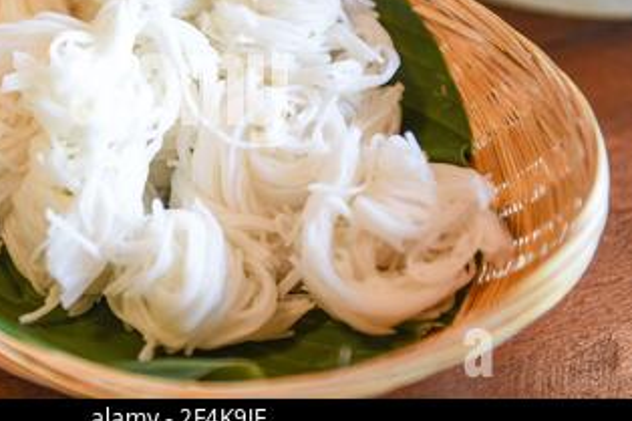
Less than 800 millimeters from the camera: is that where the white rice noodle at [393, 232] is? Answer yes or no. Yes
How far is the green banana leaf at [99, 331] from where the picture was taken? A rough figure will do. 411 millimeters
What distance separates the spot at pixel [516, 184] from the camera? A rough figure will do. 426 millimeters
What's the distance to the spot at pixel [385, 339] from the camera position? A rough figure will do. 399 millimeters
